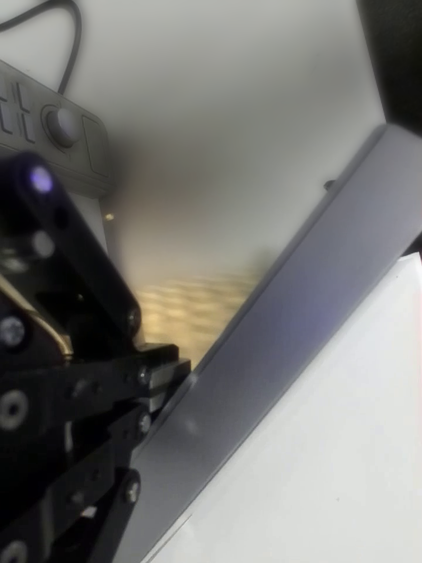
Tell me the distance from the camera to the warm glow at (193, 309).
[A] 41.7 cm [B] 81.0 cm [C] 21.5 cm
A
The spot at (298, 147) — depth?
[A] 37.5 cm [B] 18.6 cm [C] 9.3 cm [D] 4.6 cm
A
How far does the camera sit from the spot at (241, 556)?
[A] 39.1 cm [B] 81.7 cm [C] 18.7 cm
A
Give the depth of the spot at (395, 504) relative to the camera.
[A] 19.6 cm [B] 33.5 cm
B
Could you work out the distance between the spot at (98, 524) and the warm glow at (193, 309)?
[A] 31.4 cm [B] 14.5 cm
A
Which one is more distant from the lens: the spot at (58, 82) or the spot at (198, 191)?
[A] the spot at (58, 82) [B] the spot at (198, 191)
A
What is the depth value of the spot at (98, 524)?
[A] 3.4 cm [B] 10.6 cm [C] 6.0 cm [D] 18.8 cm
B
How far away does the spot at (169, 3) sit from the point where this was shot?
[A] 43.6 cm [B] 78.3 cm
A
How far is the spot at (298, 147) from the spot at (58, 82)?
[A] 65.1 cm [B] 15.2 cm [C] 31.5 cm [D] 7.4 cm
C
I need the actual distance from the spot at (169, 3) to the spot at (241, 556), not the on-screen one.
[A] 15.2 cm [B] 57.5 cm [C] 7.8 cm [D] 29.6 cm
B
